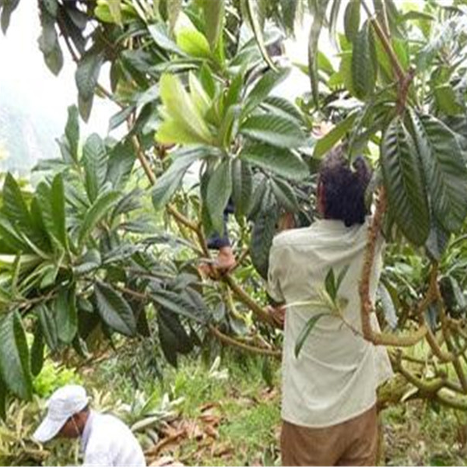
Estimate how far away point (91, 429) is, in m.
1.98
